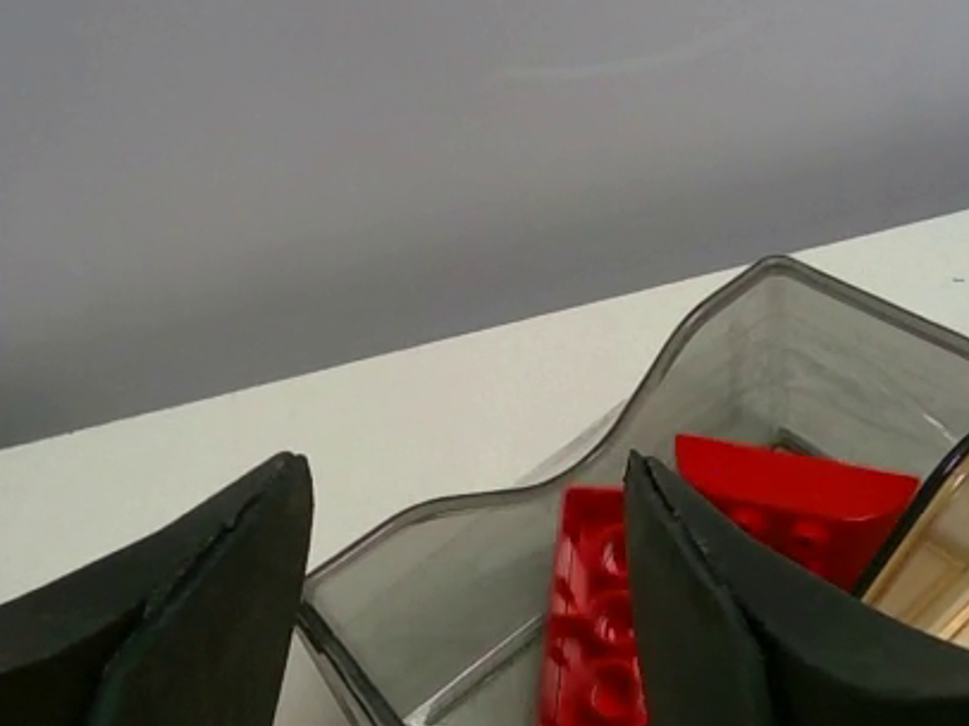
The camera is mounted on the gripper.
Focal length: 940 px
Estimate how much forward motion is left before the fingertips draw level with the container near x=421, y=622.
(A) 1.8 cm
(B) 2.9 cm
A
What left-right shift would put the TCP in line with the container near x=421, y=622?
left 1.5 cm
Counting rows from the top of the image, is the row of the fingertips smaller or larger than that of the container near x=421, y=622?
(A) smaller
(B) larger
A
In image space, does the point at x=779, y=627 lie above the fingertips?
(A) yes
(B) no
B
